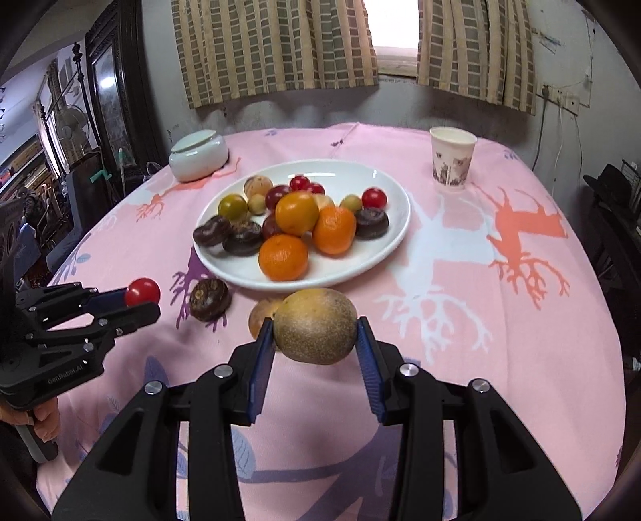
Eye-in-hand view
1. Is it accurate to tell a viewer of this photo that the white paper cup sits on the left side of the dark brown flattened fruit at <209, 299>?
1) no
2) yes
1
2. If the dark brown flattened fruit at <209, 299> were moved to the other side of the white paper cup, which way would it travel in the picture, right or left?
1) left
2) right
2
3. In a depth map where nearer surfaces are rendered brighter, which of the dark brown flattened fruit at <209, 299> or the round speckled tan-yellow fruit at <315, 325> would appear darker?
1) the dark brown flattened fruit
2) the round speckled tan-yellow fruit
1
